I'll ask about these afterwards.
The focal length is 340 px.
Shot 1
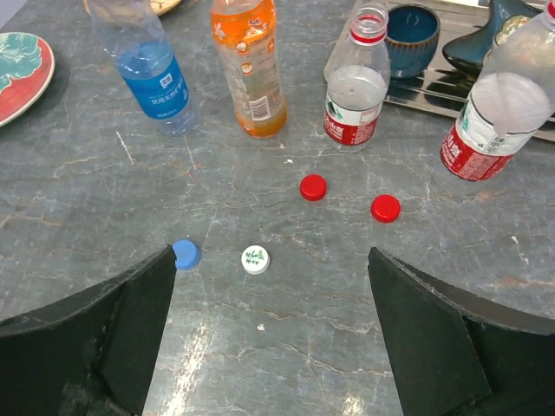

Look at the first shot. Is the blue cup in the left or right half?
Right
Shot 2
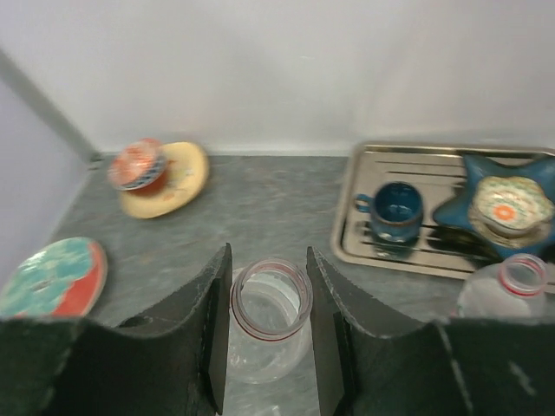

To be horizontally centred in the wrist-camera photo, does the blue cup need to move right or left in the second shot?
Left
